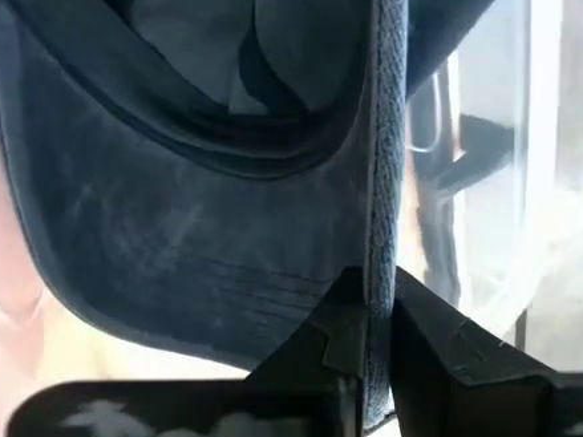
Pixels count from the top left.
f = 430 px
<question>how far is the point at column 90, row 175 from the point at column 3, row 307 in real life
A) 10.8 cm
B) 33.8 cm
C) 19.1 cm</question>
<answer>A) 10.8 cm</answer>
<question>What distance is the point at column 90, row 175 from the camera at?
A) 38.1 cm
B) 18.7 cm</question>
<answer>B) 18.7 cm</answer>
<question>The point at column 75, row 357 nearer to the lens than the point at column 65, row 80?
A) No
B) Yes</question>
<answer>A) No</answer>
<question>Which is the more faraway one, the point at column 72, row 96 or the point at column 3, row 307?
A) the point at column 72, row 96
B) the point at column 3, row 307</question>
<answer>B) the point at column 3, row 307</answer>
